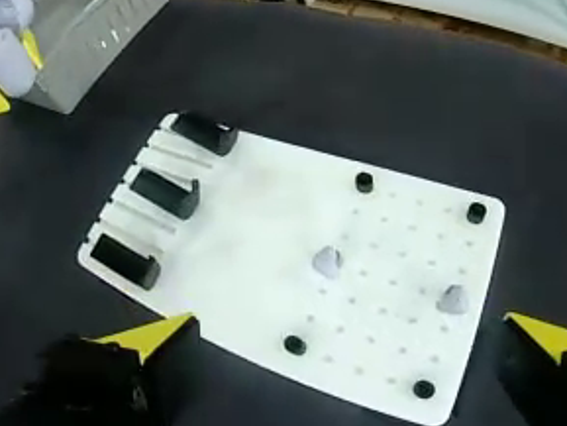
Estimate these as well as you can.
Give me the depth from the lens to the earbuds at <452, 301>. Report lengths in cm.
22.9
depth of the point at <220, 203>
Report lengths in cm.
31.1
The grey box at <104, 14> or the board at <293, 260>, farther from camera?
grey box
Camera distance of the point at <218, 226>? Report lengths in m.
0.302
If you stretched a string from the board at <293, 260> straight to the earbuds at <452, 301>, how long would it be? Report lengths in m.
0.106
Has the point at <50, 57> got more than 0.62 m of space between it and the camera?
no
